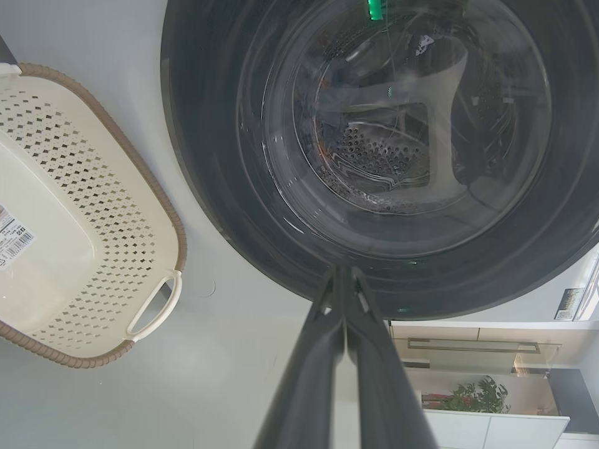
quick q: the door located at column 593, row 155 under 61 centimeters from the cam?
Yes.
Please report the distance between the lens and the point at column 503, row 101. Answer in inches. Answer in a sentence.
The point at column 503, row 101 is at a depth of 11.3 inches.
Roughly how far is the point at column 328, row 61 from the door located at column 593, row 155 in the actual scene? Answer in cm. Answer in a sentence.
The point at column 328, row 61 and the door located at column 593, row 155 sit about 27.6 centimeters from each other.
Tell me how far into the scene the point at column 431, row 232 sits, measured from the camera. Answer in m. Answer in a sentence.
The point at column 431, row 232 lies at roughly 0.378 meters from the camera.
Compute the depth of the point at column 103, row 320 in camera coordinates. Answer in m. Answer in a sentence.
Seen from the camera, the point at column 103, row 320 lies at a depth of 0.403 meters.
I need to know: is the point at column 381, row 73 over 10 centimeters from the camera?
Yes.
